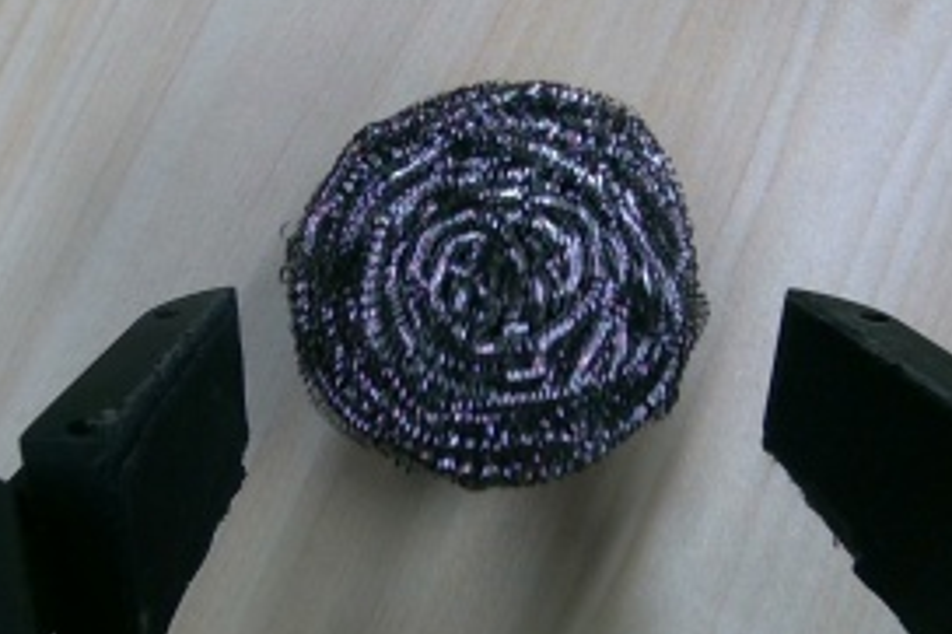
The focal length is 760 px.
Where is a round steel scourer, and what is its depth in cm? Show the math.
Position in the image: (498, 309)
Edge pixels: (295, 324), (691, 249)
Size in pixels = √((691 - 295)² + (324 - 249)²) = 403 px
Physical size ≈ 5.4 cm
Depth = focal length · physical size / size in pixels = 760 · 5.4 / 403 = 10.2 cm
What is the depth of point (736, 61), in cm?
14.2
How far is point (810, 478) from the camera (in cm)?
9.1
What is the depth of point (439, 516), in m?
0.133
